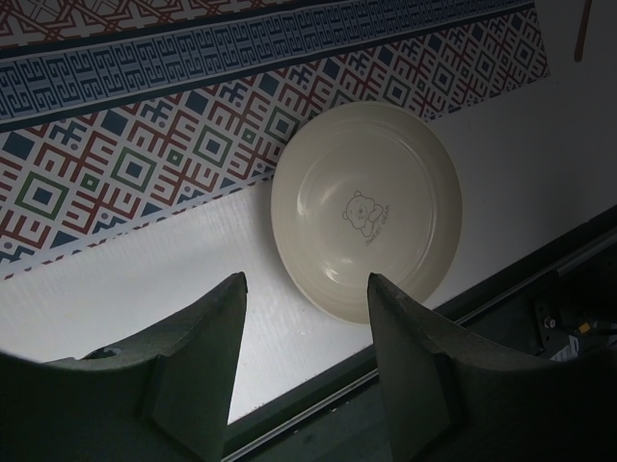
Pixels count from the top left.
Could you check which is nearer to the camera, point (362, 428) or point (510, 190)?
Should be point (362, 428).

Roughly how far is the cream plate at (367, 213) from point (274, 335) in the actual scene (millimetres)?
Roughly 142 mm.

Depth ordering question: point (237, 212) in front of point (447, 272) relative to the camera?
Yep

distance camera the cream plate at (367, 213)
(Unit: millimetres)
The camera is 361 mm from the cream plate at (367, 213).

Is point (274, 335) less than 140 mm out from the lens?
Nope

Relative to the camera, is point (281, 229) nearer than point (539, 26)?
Yep

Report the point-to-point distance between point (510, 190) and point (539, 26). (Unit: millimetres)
It's about 194 mm.

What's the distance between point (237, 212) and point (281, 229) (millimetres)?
Estimated: 39 mm.

